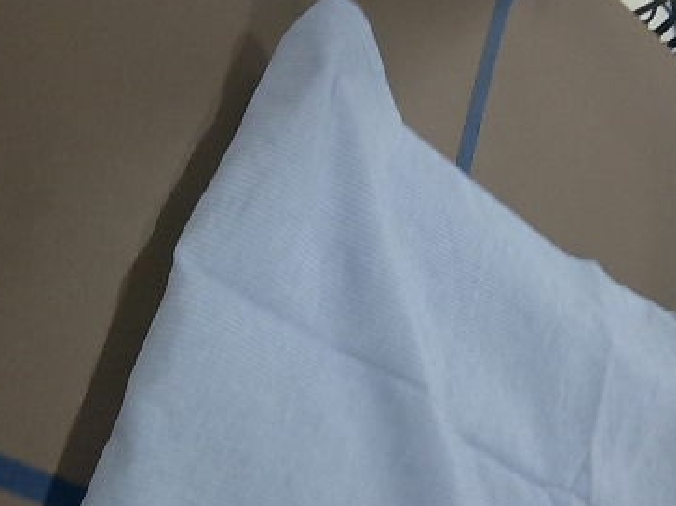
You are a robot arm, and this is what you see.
Question: What's the camera depth reading for the spot at (514, 404)?
[a] 8.9 centimetres [b] 4.2 centimetres [c] 18.9 centimetres [d] 40.0 centimetres
Answer: d

Question: What's nearer the camera in this picture, the spot at (513, 493) or the spot at (17, 164)?
[a] the spot at (17, 164) [b] the spot at (513, 493)
Answer: a

Question: Range to the spot at (53, 304)?
[a] 42.3 centimetres [b] 63.3 centimetres [c] 18.9 centimetres [d] 28.3 centimetres
Answer: d

Question: How far into the scene is the spot at (611, 333), counting from the camera?
[a] 45.2 centimetres [b] 30.4 centimetres
Answer: a

Question: So how far away from us is the spot at (460, 106) in this picture?
[a] 43.4 centimetres [b] 15.6 centimetres [c] 9.3 centimetres [d] 26.0 centimetres
Answer: a

Question: Let me know the depth of the spot at (267, 441).
[a] 15.3 centimetres [b] 30.4 centimetres
Answer: b

Question: Distance between the spot at (267, 441) and the spot at (611, 333) please
[a] 108.5 centimetres [b] 64.1 centimetres [c] 22.4 centimetres [d] 37.9 centimetres
Answer: c

